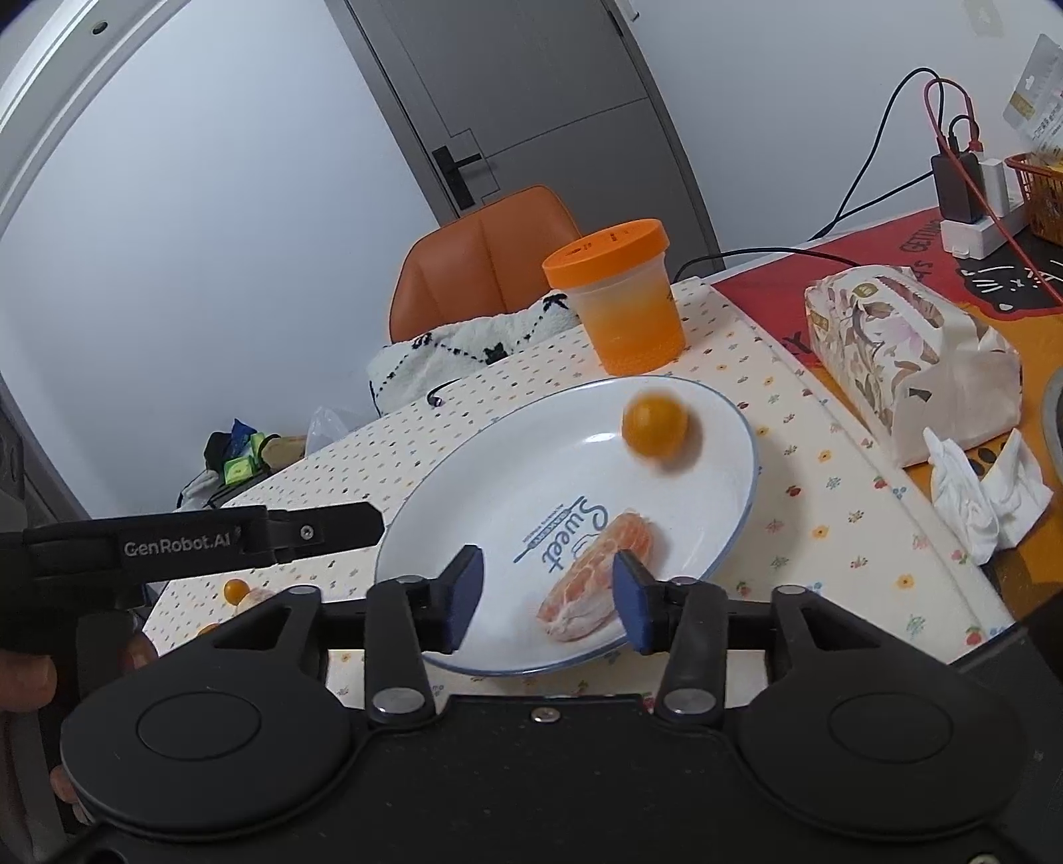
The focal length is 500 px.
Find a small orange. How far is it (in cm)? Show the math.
Location: (655, 424)
Edges: (649, 457), (660, 391)
Size in the image = √((660 − 649)² + (457 − 391)²) = 67 px
Actual size ≈ 3.6 cm
Depth = focal length × actual size ÷ size in the image = 500 × 3.6 ÷ 67 = 26.9 cm
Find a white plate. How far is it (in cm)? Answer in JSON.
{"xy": [544, 478], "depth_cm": 31.8}
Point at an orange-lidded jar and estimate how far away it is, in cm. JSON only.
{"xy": [614, 277], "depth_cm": 34.9}
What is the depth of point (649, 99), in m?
1.413
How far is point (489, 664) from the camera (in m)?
0.185
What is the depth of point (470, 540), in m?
0.298
